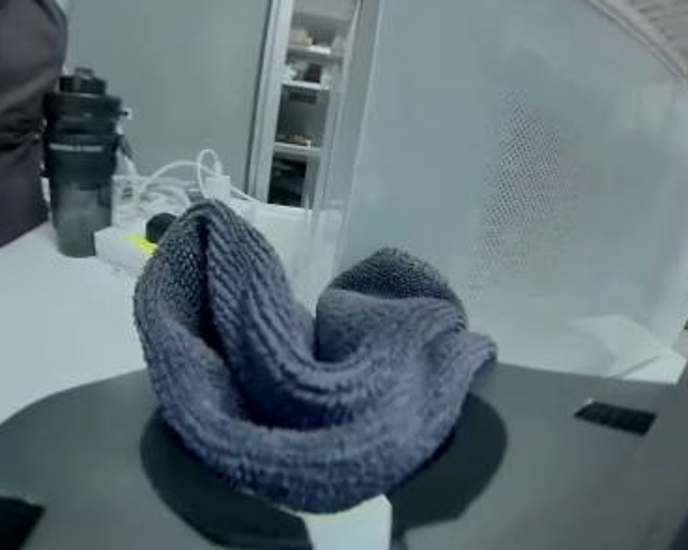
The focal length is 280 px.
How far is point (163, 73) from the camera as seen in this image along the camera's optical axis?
1.493 ft

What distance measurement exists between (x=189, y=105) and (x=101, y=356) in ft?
1.97

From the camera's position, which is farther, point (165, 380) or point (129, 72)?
point (129, 72)

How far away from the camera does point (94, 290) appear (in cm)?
21.2

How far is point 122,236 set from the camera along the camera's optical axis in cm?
25.7

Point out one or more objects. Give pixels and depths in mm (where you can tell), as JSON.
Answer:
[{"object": "cloth", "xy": [311, 376]}, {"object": "dark flask", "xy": [81, 167], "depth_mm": 206}]

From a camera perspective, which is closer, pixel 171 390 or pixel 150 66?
pixel 171 390

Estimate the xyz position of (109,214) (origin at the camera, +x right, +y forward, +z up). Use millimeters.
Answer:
(-271, 260, 54)

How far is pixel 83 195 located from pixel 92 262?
0.07m

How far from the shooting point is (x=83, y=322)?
180 mm

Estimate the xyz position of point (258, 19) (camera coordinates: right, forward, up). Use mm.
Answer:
(-189, 447, 571)

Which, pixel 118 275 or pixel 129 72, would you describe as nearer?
pixel 118 275

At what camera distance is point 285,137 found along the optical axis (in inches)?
107.79

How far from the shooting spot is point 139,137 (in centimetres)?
51.6

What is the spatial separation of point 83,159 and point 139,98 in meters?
0.45

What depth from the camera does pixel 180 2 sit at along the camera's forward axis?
1.223ft

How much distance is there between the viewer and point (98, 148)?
0.21 metres

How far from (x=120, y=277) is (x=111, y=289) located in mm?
21
